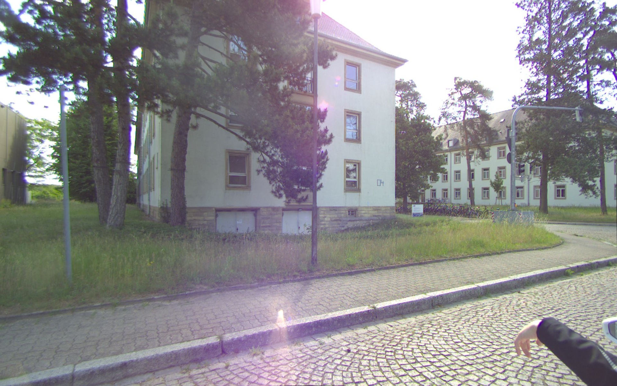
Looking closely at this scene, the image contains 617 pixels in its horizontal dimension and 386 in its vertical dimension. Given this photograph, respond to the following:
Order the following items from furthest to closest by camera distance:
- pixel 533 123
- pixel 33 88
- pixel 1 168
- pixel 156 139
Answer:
pixel 1 168, pixel 533 123, pixel 156 139, pixel 33 88

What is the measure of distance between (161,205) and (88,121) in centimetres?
529

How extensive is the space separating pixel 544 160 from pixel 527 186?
2811 centimetres

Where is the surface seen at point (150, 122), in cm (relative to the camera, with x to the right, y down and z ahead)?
(-1168, -506, 2300)

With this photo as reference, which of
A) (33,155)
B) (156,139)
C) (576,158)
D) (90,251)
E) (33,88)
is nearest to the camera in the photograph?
(90,251)

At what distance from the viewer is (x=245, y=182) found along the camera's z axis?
19.1 metres

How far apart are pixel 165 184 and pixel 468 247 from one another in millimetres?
14613

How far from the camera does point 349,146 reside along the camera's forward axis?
22.8 metres

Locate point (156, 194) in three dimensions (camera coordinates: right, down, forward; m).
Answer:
(-8.50, -0.05, 17.45)

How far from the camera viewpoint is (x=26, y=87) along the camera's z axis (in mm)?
8436

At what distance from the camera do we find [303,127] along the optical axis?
381 inches

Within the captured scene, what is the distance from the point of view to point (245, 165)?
1905 centimetres

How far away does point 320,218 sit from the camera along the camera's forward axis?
2154cm

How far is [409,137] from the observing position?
3688cm

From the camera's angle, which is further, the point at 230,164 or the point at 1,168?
the point at 1,168

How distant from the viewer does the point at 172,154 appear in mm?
13274

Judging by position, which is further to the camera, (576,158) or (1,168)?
(1,168)

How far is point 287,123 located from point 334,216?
44.6 feet

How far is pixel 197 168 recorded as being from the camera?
57.5ft

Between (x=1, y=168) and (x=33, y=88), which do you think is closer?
(x=33, y=88)

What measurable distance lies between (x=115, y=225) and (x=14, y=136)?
33330mm

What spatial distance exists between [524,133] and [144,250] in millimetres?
31958

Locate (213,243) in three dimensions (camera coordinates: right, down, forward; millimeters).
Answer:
(-2644, 1249, 8624)
